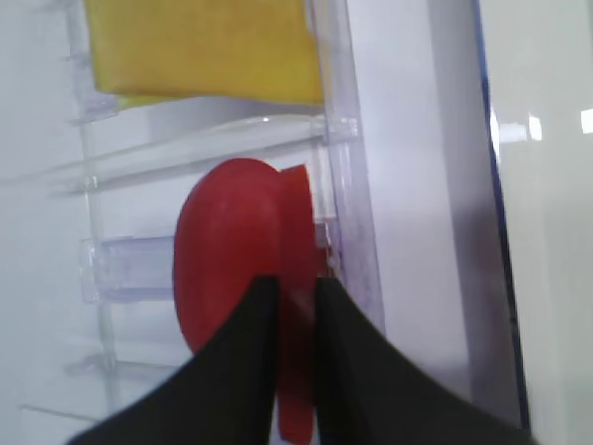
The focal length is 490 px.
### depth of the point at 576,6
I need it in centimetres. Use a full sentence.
Looking through the camera, the point at 576,6 is about 15.7 cm away.

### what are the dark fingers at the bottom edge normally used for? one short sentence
They are used to grip and pick up objects.

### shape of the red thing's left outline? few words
rounded, curved

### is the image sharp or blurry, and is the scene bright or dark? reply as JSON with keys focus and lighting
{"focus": "blurry", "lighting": "bright"}

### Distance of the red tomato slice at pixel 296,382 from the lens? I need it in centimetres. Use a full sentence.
The picture puts the red tomato slice at pixel 296,382 at a depth of 10.4 cm.

